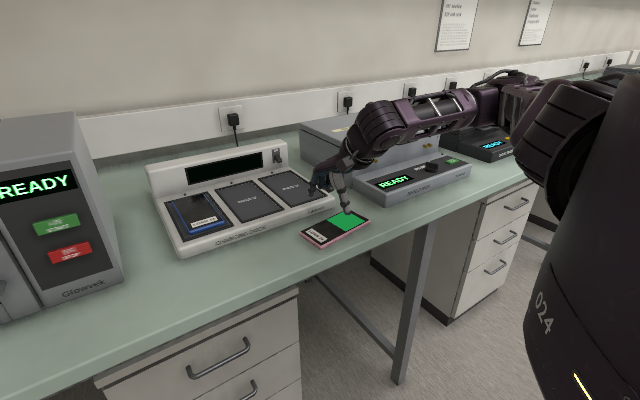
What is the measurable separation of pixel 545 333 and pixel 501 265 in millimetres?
1379

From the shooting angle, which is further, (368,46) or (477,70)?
(477,70)

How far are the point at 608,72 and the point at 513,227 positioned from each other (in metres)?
1.680

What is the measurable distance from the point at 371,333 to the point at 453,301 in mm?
388

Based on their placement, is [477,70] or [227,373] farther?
[477,70]

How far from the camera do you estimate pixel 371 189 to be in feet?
2.566

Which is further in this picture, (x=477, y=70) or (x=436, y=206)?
(x=477, y=70)

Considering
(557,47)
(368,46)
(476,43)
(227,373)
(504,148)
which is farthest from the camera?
(557,47)

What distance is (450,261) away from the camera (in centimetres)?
130.9

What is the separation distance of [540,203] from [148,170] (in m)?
2.290

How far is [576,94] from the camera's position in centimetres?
27.7

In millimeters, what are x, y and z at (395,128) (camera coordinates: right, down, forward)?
(114, -108, 484)

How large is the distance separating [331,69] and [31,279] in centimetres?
116.1

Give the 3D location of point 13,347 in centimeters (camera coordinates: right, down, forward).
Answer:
(-42.1, 20.3, 44.0)

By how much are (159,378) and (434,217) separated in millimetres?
674

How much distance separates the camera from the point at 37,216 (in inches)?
17.37

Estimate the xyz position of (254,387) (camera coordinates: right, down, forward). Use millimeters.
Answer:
(-155, 443, 757)

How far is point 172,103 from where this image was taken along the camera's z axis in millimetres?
1032

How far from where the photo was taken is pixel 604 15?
8.031 ft

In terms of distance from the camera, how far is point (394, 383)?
1.205 metres

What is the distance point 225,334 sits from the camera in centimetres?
66.4

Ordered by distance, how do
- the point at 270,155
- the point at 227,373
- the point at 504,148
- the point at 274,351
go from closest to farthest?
the point at 227,373, the point at 274,351, the point at 270,155, the point at 504,148

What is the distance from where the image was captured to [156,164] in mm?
751
